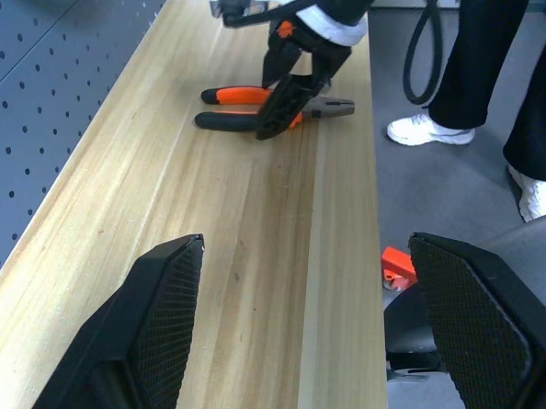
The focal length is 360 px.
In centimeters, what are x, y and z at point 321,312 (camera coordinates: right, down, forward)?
(3.3, 7.4, 24.4)

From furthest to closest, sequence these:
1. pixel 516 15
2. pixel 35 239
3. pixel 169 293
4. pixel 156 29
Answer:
1. pixel 516 15
2. pixel 156 29
3. pixel 35 239
4. pixel 169 293

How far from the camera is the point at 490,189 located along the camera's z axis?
1091 millimetres

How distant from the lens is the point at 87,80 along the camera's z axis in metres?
0.353

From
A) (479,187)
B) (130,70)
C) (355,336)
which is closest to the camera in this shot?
(355,336)

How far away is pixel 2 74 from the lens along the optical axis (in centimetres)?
25.8

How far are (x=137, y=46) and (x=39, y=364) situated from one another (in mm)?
363

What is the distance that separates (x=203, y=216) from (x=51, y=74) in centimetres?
17.6

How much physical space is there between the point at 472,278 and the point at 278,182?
0.246 metres

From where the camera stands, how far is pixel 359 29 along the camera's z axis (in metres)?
0.251

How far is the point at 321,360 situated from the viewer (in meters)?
0.227

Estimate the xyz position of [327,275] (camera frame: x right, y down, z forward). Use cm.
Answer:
(3.9, 5.1, 26.0)

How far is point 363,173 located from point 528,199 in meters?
0.961

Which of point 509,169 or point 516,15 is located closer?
point 516,15

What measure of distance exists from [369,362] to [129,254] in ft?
0.616

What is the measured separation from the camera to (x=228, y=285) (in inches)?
10.18

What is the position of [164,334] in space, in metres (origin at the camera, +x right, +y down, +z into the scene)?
(-0.021, 0.025, 0.071)

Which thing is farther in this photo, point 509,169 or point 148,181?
point 509,169

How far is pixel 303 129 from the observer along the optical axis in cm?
35.4

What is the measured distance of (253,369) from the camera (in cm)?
22.6

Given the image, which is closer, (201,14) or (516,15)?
(201,14)

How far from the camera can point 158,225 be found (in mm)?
290

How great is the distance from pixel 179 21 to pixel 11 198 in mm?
325
